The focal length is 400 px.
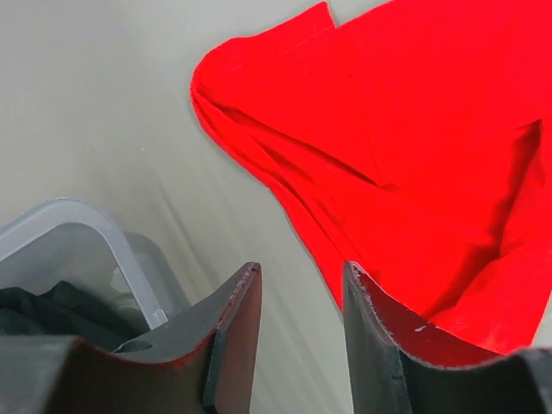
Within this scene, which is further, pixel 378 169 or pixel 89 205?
pixel 378 169

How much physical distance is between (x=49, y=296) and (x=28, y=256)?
0.063 m

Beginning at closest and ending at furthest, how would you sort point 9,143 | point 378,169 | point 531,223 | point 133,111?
point 531,223
point 378,169
point 133,111
point 9,143

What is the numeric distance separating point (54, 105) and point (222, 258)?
195 mm

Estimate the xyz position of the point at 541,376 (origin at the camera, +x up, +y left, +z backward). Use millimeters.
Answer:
(-14, -21, -30)

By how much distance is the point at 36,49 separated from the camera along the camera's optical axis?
350mm

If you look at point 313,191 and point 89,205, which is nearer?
point 89,205

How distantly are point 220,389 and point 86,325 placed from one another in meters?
0.260

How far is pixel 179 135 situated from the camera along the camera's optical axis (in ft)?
1.043

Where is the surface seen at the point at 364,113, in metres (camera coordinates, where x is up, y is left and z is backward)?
(0.065, -0.062, -0.277)

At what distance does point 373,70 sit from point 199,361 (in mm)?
256

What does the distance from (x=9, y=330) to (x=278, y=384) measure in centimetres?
19.2

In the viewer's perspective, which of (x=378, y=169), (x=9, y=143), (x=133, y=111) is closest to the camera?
(x=378, y=169)

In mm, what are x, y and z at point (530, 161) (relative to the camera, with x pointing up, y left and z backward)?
(29, -164, -247)

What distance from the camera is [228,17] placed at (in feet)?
1.012

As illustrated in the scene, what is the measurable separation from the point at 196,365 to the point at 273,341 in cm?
25.1

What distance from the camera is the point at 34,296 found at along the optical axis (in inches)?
12.09

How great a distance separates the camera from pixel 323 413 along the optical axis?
291mm

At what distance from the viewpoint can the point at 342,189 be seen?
278mm

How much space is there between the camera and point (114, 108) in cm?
33.2

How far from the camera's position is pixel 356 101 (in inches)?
10.95

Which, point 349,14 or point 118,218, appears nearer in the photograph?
point 349,14

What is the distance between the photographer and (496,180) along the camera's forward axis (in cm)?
25.4
